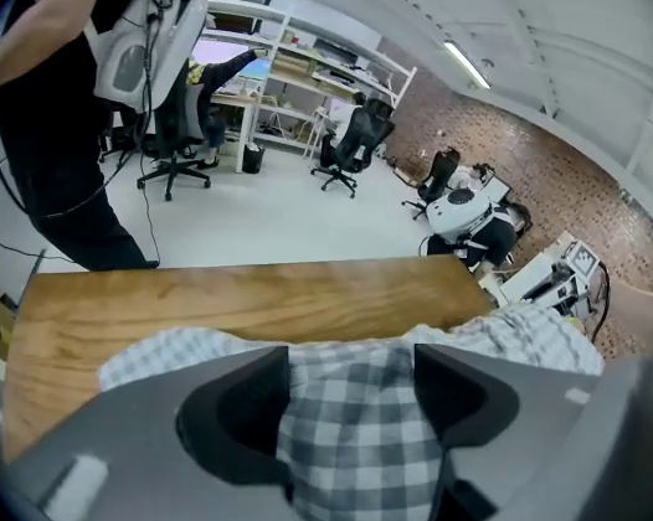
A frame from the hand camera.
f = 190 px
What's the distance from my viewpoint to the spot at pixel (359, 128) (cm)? ~156.8 cm
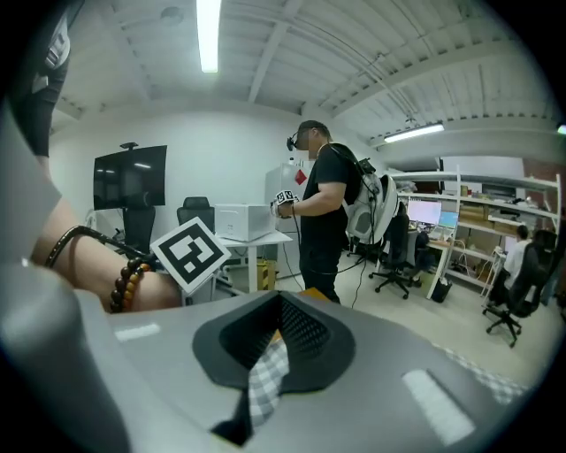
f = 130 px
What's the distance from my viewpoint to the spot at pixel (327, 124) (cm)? ~210.8 cm
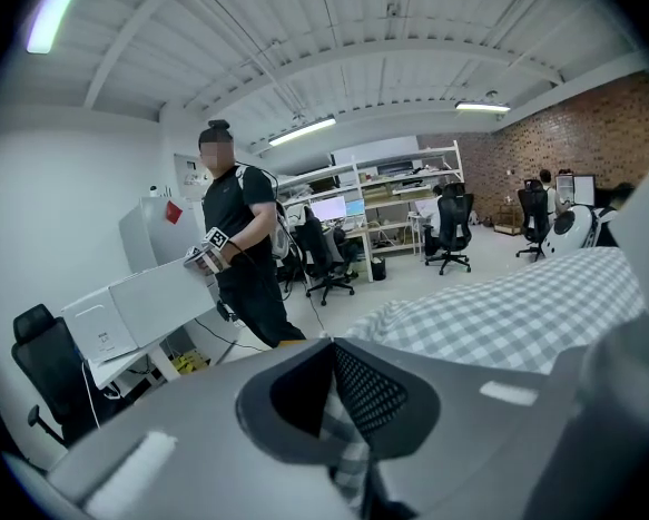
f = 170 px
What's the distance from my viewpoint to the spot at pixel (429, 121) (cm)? ~240.3 cm
